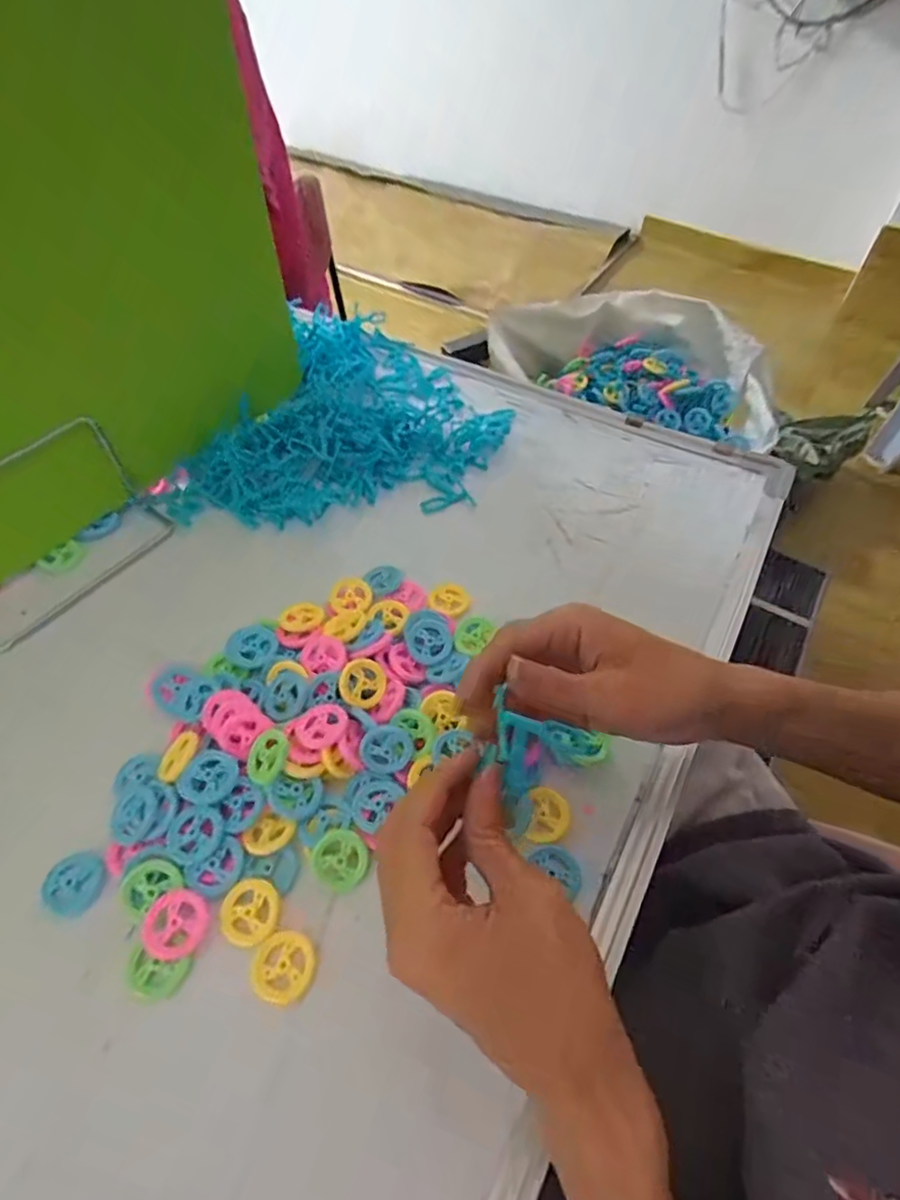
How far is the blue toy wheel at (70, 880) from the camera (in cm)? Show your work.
Opposite edges: (42, 883), (105, 883)
Actual size ≈ 3.3 cm
Size in the image = 105 - 42 = 63 px
Focal length ≈ 590 px
Depth = focal length × actual size / size in the image = 590 × 3.3 / 63 = 30.9 cm
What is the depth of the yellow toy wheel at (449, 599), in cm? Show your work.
Opposite edges: (431, 591), (469, 609)
Actual size ≈ 3.0 cm
Size in the image = √((469 - 431)² + (609 - 591)²) = 42 px
Depth = focal length × actual size / size in the image = 590 × 3.0 / 42 = 42.1 cm
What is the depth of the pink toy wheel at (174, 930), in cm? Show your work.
Opposite edges: (175, 889), (174, 962)
Actual size ≈ 3.6 cm
Size in the image = √((175 - 174)² + (962 - 889)²) = 73 px
Depth = focal length × actual size / size in the image = 590 × 3.6 / 73 = 29.1 cm
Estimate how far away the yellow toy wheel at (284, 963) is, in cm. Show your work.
Opposite edges: (284, 929), (284, 1007)
Actual size ≈ 3.7 cm
Size in the image = 1007 - 929 = 78 px
Depth = focal length × actual size / size in the image = 590 × 3.7 / 78 = 28.0 cm
